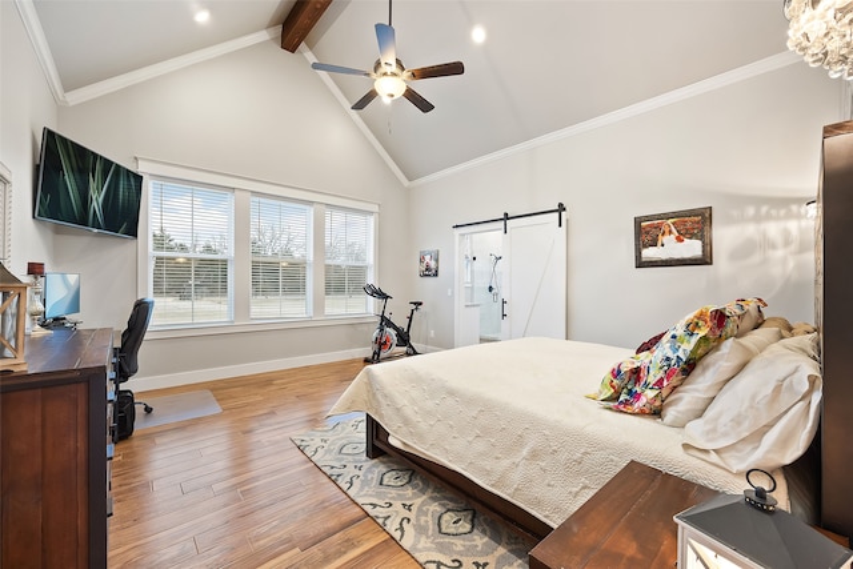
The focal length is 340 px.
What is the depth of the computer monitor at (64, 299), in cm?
277.3
